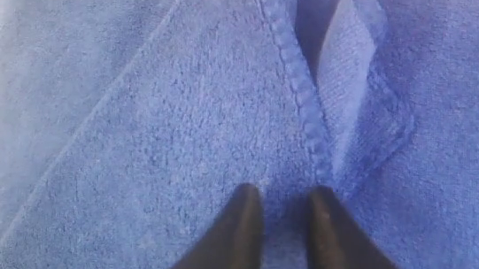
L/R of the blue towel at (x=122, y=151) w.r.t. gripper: left
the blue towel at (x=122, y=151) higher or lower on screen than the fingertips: higher
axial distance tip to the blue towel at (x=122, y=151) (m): 0.05
